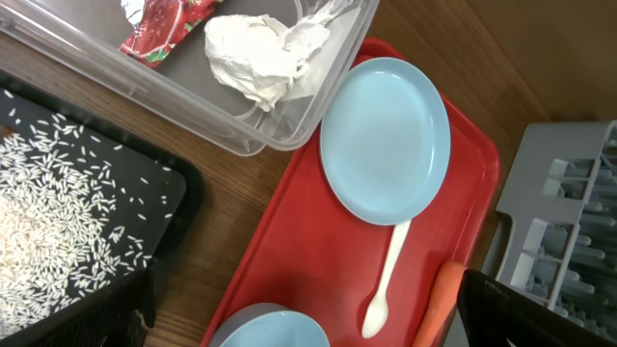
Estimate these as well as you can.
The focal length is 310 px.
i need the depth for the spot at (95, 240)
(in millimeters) 244 mm.
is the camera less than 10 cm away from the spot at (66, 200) No.
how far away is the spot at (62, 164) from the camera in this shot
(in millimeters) 232 mm.
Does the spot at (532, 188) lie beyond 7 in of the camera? Yes.
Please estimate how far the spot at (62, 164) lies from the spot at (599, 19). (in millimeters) 571 mm.
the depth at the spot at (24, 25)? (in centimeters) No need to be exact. 22 cm.
